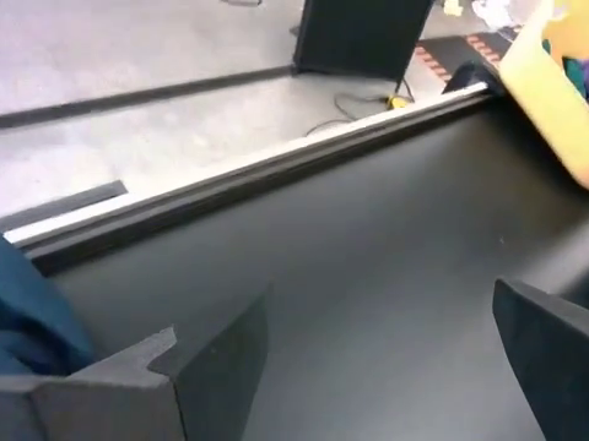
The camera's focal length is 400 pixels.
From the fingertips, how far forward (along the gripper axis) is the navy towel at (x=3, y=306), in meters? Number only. 0.100
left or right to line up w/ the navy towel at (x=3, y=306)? left
